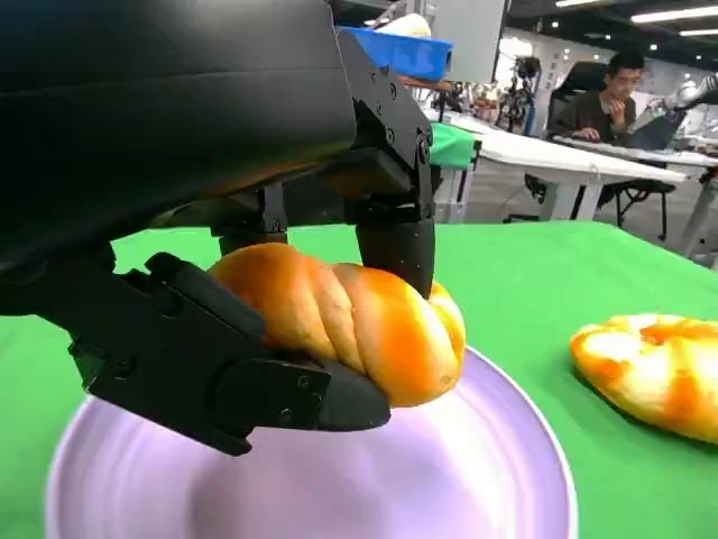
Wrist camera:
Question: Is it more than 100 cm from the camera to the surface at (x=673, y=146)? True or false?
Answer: True.

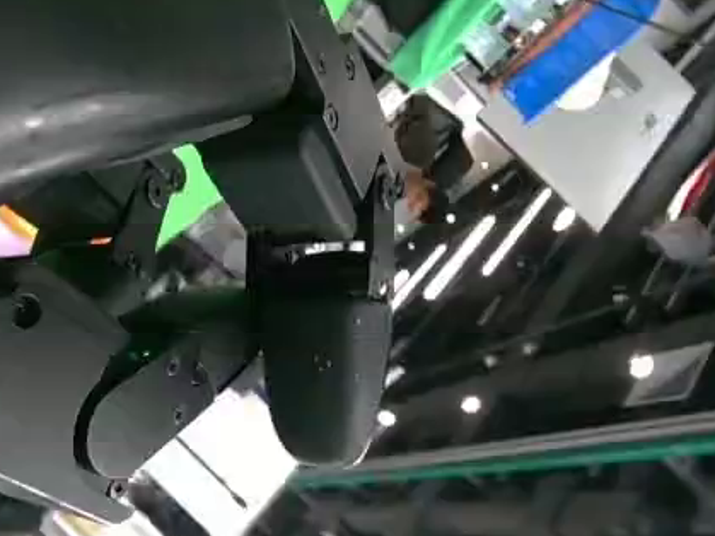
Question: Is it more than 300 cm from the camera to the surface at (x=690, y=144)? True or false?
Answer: True.

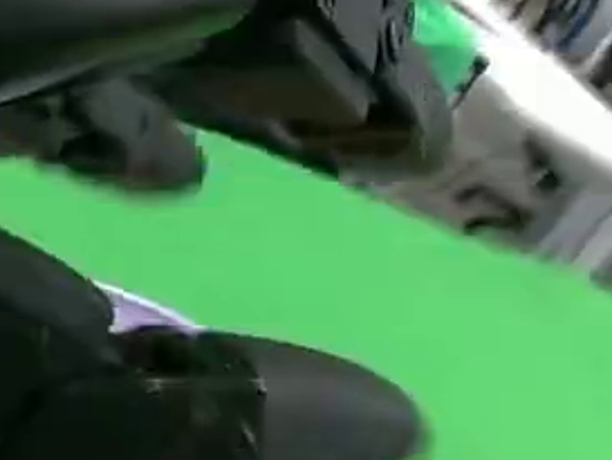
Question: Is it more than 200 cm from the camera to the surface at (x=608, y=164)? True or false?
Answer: False.

